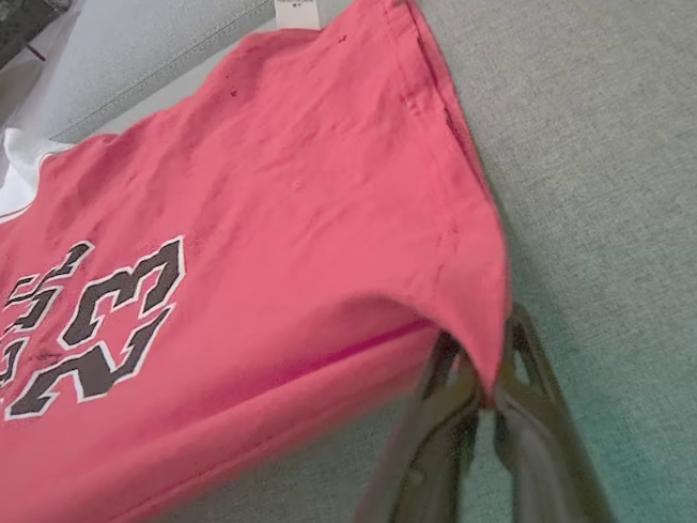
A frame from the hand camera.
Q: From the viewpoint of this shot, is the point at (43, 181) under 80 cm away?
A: Yes.
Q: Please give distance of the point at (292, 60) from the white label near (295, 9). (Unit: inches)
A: Around 1.9 in.
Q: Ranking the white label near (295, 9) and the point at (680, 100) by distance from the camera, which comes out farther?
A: The white label near (295, 9).
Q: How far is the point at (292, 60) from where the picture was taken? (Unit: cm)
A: Around 31.3 cm.
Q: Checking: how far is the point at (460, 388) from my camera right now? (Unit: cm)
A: Around 8.2 cm.
